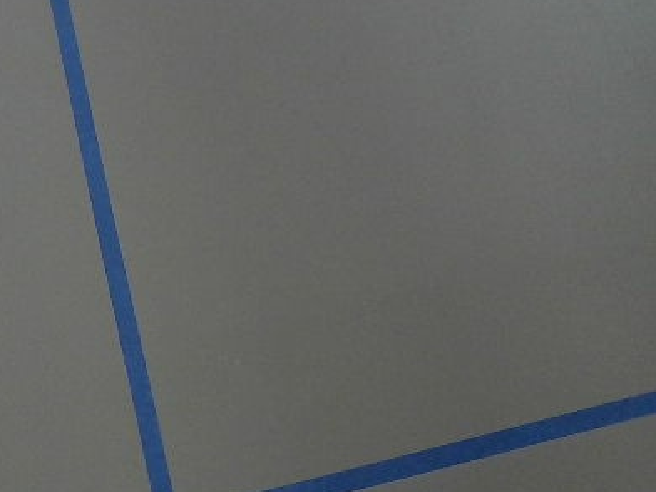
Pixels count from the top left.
What's the range from the camera to pixel 163,114? Answer in cm. Roughly is fine. Number only.
40
What's the range from the camera to pixel 84,347? Answer in cm. Roughly is fine. Number only.
38
Distance of pixel 566,451 from camera < 60 cm? (Y/N)
Y.
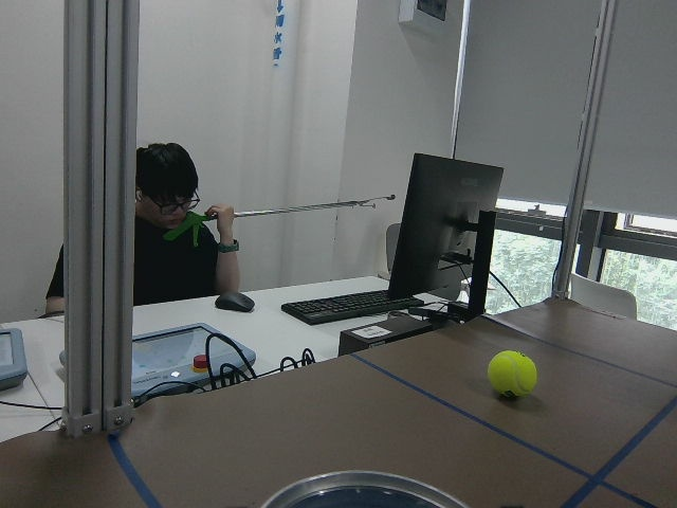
What's the range from the camera to pixel 77,264? Answer in cm. Roughly is fine. Number only.
49
What's the range from the camera to pixel 446,368? Answer in cm. Roughly is fine. Number only.
80
Distance of pixel 633,159 from camera < 100 cm? (Y/N)
N.
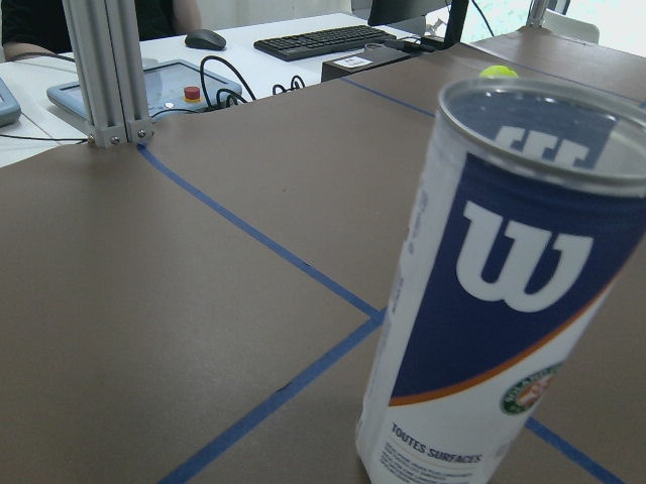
What's the range from the camera to pixel 427,234? Answer in cm. Roughly is fine. Number only.
16
What's the range from the camera to pixel 94,81? Answer in cm. Roughly is fine. Number only.
49
Distance of pixel 79,44 from camera < 20 cm? (Y/N)
N.
